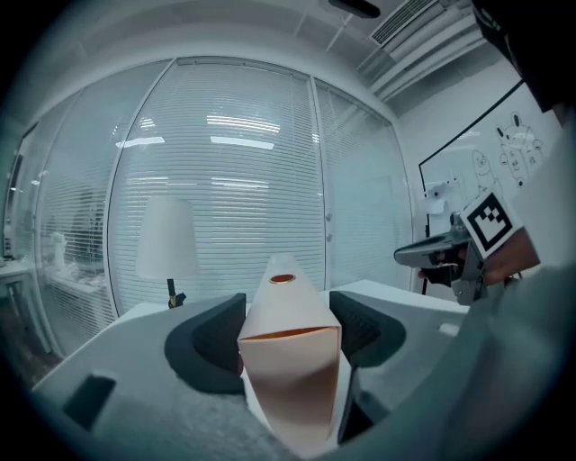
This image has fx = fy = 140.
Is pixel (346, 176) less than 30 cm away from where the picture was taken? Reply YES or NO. NO.
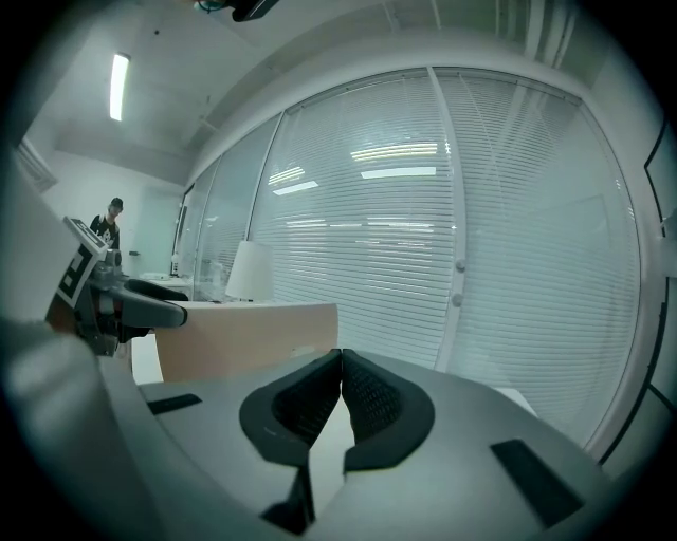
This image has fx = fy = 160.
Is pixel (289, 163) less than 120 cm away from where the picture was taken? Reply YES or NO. YES.
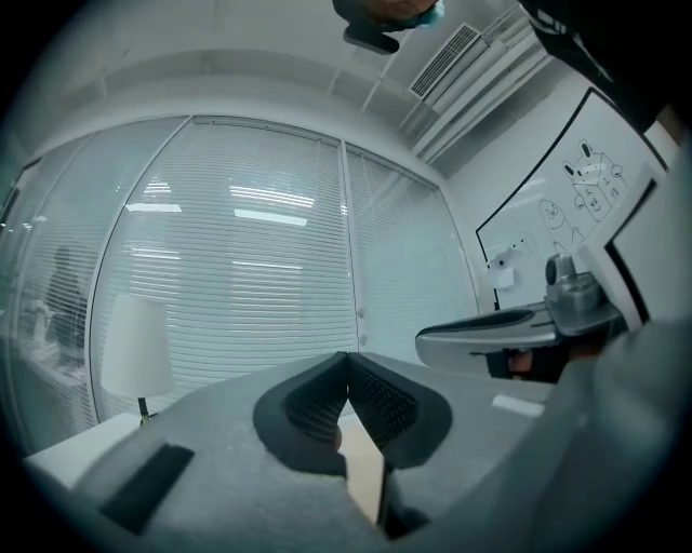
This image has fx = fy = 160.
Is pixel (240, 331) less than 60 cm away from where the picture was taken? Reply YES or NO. YES.
